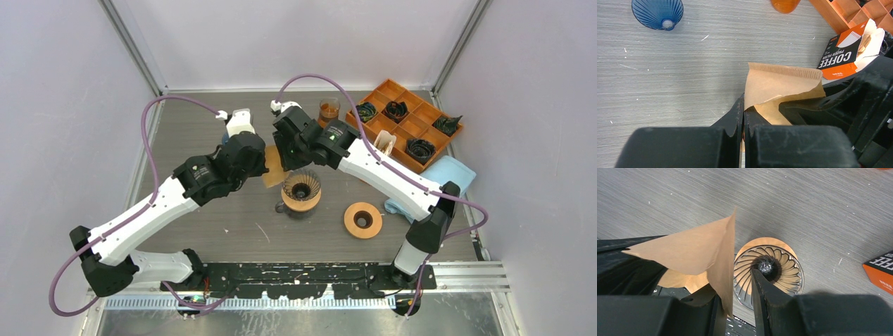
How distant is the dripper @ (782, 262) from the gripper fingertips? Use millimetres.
123 millimetres.
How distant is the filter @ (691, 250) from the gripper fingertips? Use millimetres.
65 millimetres.
